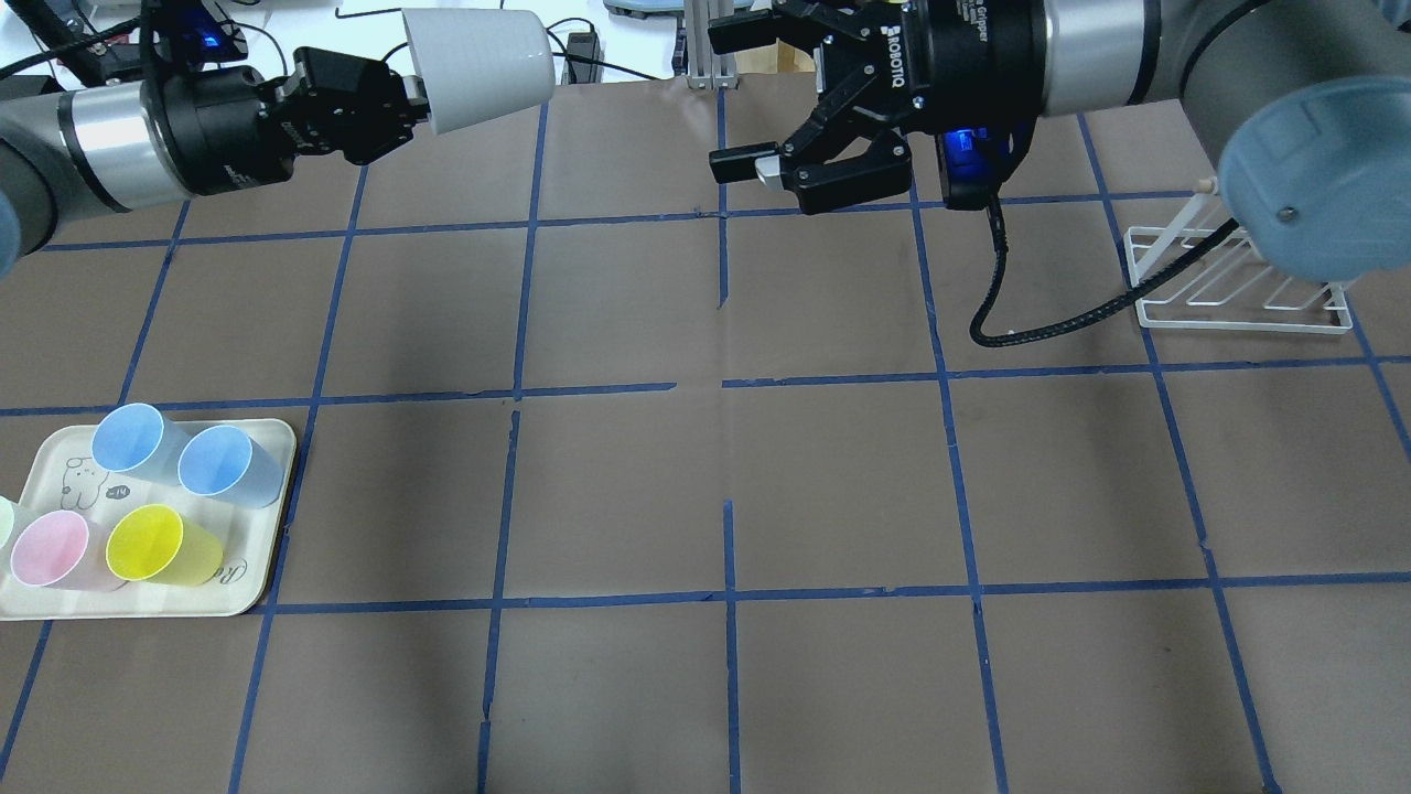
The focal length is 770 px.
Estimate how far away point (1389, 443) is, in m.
0.812
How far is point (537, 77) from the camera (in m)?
0.503
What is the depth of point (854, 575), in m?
0.789
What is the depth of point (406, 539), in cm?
82.9
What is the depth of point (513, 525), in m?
0.827
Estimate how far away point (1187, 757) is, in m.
0.707
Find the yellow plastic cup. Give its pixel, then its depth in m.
(149, 543), 0.804 m
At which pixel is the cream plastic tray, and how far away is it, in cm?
(247, 535), 83.7 cm
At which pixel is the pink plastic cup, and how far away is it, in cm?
(55, 548), 79.6 cm
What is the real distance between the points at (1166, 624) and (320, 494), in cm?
89.3
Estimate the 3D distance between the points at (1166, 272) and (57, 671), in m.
1.291
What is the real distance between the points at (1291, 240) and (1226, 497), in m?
0.611
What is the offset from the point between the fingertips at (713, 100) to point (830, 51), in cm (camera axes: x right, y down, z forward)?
6.3, -1.9, -2.1
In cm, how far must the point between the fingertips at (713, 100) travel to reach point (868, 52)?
8.8
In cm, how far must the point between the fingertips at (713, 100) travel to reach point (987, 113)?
14.8
